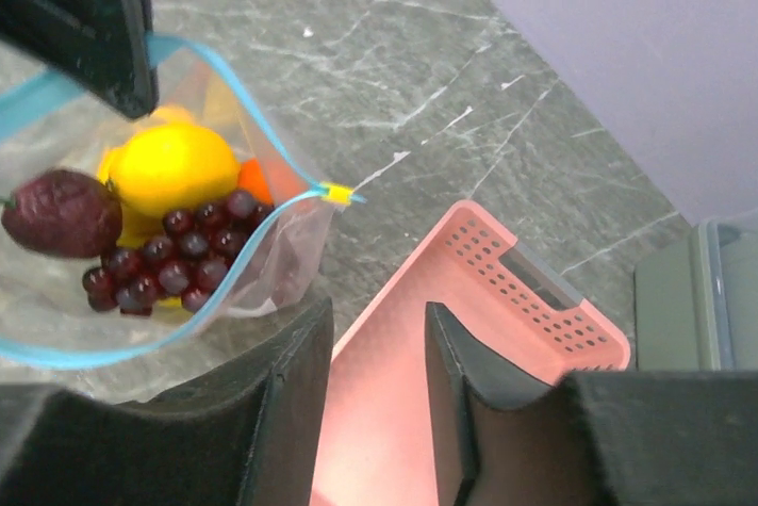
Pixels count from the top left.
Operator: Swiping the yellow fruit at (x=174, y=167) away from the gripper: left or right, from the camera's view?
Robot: left
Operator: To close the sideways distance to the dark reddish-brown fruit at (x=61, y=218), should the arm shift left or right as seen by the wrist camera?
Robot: left
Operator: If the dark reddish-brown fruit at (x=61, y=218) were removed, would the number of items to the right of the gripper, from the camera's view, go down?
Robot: no
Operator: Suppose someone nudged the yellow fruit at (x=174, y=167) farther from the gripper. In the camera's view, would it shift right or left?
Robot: left
